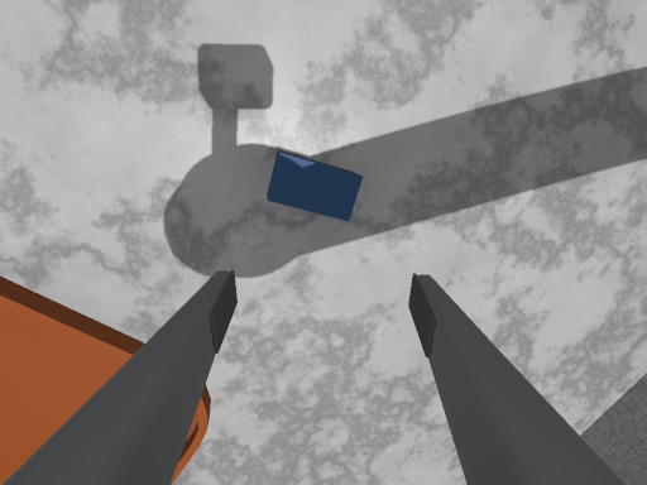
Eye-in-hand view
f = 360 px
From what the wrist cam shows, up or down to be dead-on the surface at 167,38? up
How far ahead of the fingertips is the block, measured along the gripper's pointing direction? 11.7 centimetres
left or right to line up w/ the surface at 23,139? left
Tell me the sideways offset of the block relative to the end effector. 0.7 centimetres to the left
